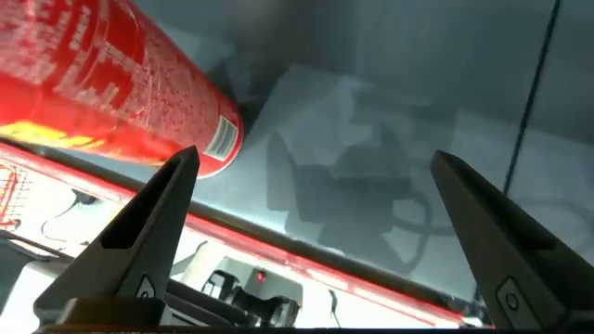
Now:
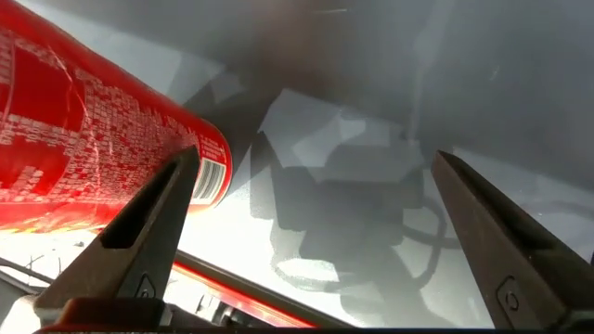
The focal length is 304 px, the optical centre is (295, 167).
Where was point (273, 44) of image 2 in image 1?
[277, 27]
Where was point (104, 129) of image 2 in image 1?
[156, 68]
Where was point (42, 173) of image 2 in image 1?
[118, 89]
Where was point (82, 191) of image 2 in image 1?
[137, 114]
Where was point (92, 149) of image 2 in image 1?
[148, 81]
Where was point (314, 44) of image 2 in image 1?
[313, 25]
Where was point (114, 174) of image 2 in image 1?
[159, 107]
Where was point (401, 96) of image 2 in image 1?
[389, 67]
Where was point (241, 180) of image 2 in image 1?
[252, 142]
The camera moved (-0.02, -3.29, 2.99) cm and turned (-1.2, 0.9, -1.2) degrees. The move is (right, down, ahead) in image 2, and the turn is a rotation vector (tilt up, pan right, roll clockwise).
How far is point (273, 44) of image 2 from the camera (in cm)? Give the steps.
Match in image 1: (277, 27)
Lens distortion: small
Corrected for the turn = (277, 27) rotated by (1.2, -0.9, 1.2) degrees = (275, 19)
Disparity in y = 19 − 44 = -25 px
Pixels from centre = 19 − 167 = -148 px
Depth = (focal length × move down − pixels from centre × move ahead) ÷ disparity = (304 × (-3.29) − (-148) × 2.99) ÷ (-25) = (-1000.16 − (-442.52)) ÷ (-25) = -557.64 ÷ (-25) = 22.3 cm
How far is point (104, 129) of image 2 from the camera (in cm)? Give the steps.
Match in image 1: (156, 68)
Lens distortion: small
Corrected for the turn = (156, 68) rotated by (1.2, -0.9, 1.2) degrees = (151, 57)
Disparity in y = 57 − 129 = -72 px
Pixels from centre = 57 − 167 = -110 px
Depth = (focal length × move down − pixels from centre × move ahead) ÷ disparity = (304 × (-3.29) − (-110) × 2.99) ÷ (-72) = (-1000.16 − (-328.9)) ÷ (-72) = -671.26 ÷ (-72) = 9.3 cm
